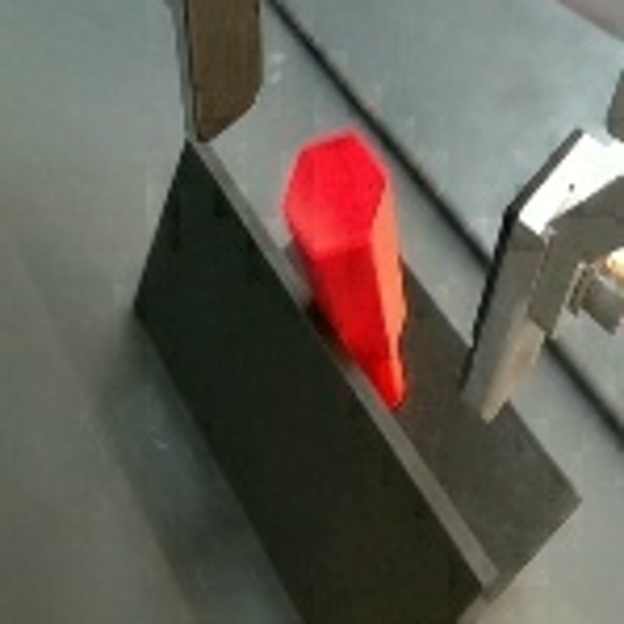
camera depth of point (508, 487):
8.1 inches
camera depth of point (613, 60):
16.2 inches
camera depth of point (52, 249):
8.1 inches
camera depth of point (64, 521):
5.9 inches
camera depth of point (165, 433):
7.2 inches
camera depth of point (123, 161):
10.1 inches
